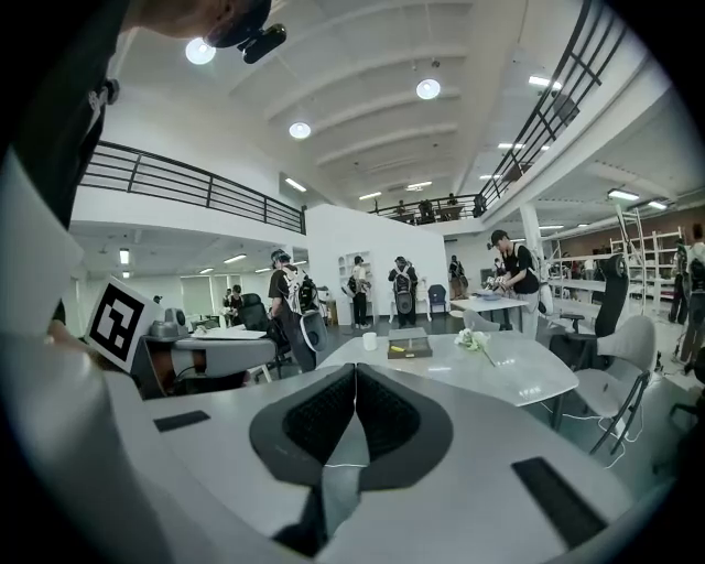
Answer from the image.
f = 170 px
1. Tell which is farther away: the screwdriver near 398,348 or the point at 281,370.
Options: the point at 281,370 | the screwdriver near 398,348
the point at 281,370
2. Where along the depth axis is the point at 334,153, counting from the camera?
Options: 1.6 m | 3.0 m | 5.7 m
5.7 m
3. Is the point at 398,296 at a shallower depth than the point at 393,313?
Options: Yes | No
Yes
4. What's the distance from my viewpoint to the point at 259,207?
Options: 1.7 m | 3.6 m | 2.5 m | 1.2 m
3.6 m
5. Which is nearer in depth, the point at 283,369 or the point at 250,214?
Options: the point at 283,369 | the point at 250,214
the point at 283,369
